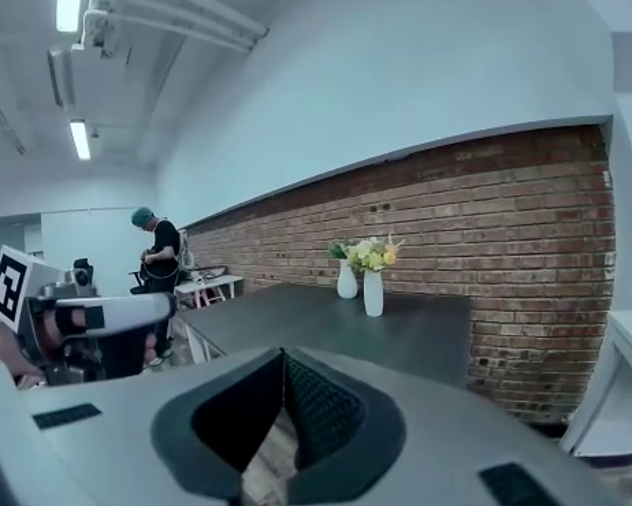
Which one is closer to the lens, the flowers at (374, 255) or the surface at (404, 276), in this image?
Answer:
The flowers at (374, 255)
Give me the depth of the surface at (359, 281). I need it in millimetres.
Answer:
1144 millimetres
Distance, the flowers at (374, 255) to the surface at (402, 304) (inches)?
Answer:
13 inches
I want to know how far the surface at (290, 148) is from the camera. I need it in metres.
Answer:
1.20 metres
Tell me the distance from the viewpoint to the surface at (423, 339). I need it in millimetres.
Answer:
603 millimetres
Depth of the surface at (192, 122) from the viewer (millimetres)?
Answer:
2137 millimetres
